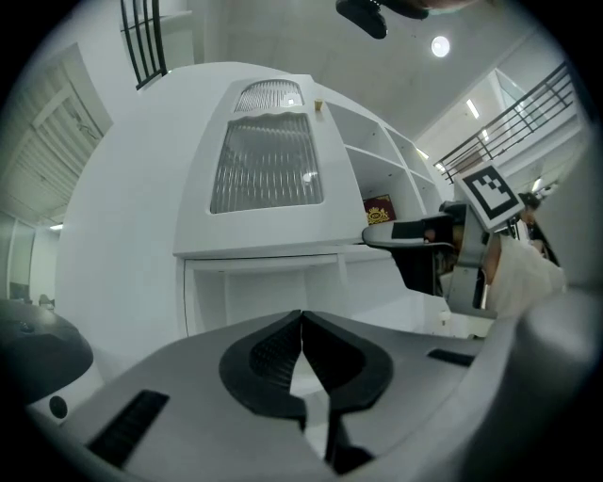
> Give the depth of the spot at [396, 174] relative to the camera. (Unit: cm) Round it. Say it as you would aloud.
fifty centimetres
> Give the depth of the spot at [360, 207] relative to the camera. (Unit: cm) Round it. Say it as you would aloud.
twenty centimetres
> Give the depth of the spot at [373, 206] relative to the camera. (Unit: cm) Round it. Say it as you would aloud.
fifty-three centimetres
> Give the depth of the spot at [228, 316] relative to the camera. (Unit: cm) Round it. Say it as you would aloud.
thirty-seven centimetres
> Give the depth of the spot at [186, 250] relative to the camera. (Unit: cm) Round it. Say it as you would aloud.
eighteen centimetres
> Give the depth of the spot at [375, 297] relative to the camera. (Unit: cm) Round it. Say it as you would aloud.
fifty-six centimetres
> Say the depth of the spot at [363, 333]. (Unit: cm) Round it. Say it as you would aloud.
seven centimetres
